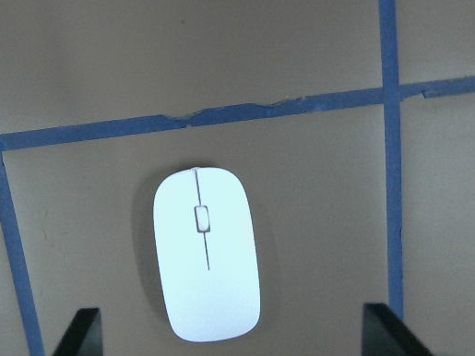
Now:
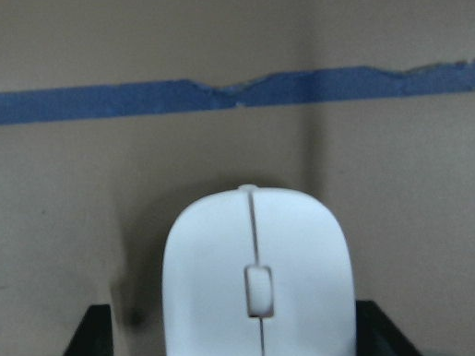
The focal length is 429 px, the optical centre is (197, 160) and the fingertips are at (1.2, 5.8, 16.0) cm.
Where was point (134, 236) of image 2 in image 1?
[136, 199]
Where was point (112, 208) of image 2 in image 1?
[125, 185]
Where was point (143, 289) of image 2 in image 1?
[142, 228]
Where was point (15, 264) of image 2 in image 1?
[72, 219]
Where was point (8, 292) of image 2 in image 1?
[69, 236]
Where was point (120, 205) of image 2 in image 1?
[129, 183]
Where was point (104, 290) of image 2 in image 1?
[121, 230]
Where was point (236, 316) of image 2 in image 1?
[191, 232]
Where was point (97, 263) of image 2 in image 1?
[117, 215]
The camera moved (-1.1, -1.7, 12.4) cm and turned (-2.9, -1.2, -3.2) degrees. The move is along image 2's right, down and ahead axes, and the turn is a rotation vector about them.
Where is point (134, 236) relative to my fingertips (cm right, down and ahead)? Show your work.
In image 1: (136, 199)
Lens distortion: small
With the camera's turn undone = (136, 199) rotated by (2.9, 1.2, 3.2) degrees = (144, 174)
Shift in y = 174 − 236 = -62 px
Pixels from centre = 174 − 160 = 14 px
Depth = (focal length × move down − pixels from centre × move ahead) ÷ shift = (429 × (-1.7) − 14 × 12.4) ÷ (-62) = (-729.3 − 173.6) ÷ (-62) = -902.9 ÷ (-62) = 14.6 cm
Right of the camera = (x − centre x) × depth ÷ focal length = (134 − 197) × 14.6 ÷ 429 = -2.1 cm
Down from the camera = (y − centre y) × depth ÷ focal length = (236 − 160) × 14.6 ÷ 429 = 2.6 cm
Offset = (right, down, depth) − fingertips = (-2.1, 2.6, 14.6) − (1.2, 5.8, 16.0) = (-3.3, -3.2, -1.4) cm
Is that point where the fingertips would close? no
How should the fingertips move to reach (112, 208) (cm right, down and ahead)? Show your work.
In image 1: (125, 185)
Lens distortion: small
With the camera's turn undone = (125, 185) rotated by (2.9, 1.2, 3.2) degrees = (134, 159)
Shift in y = 159 − 208 = -49 px
Pixels from centre = 159 − 160 = -1 px
Depth = (focal length × move down − pixels from centre × move ahead) ÷ shift = (429 × (-1.7) − (-1) × 12.4) ÷ (-49) = (-729.3 − (-12.4)) ÷ (-49) = -716.9 ÷ (-49) = 14.6 cm
Right of the camera = (x − centre x) × depth ÷ focal length = (112 − 197) × 14.6 ÷ 429 = -2.9 cm
Down from the camera = (y − centre y) × depth ÷ focal length = (208 − 160) × 14.6 ÷ 429 = 1.6 cm
Offset = (right, down, depth) − fingertips = (-2.9, 1.6, 14.6) − (1.2, 5.8, 16.0) = (-4.1, -4.2, -1.4) cm
Is that point where the fingertips would close? no
